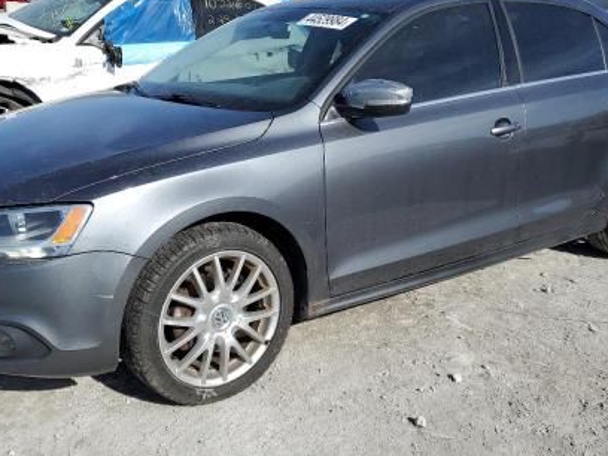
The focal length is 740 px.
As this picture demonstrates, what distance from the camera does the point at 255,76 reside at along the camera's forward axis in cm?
357

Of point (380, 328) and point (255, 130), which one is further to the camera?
point (380, 328)

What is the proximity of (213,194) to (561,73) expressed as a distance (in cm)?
220

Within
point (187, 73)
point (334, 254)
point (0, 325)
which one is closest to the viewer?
point (0, 325)

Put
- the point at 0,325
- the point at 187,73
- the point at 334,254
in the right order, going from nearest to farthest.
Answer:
the point at 0,325 < the point at 334,254 < the point at 187,73

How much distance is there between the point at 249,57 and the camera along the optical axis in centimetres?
379

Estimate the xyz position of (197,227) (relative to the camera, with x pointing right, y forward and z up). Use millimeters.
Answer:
(-413, 2842, 4)

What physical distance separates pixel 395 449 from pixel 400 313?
114 cm

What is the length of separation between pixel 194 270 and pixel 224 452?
26.6 inches

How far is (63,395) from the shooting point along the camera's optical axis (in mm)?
3079

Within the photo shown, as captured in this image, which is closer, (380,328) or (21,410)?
(21,410)

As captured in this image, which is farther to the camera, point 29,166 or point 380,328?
point 380,328

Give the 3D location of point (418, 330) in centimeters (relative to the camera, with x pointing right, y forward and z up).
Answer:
(56, 365, -50)

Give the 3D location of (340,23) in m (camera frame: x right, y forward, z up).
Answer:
(0.18, 3.52, 1.00)

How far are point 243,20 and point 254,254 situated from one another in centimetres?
184

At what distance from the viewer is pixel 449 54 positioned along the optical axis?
3.58 meters

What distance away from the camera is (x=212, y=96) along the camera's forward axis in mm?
3458

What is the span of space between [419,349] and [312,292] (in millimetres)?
637

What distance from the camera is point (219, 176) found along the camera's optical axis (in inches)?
111

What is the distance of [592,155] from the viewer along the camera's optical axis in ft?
13.2

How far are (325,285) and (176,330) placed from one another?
0.68 metres

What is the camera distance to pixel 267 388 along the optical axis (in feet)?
10.3

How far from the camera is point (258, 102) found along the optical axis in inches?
128
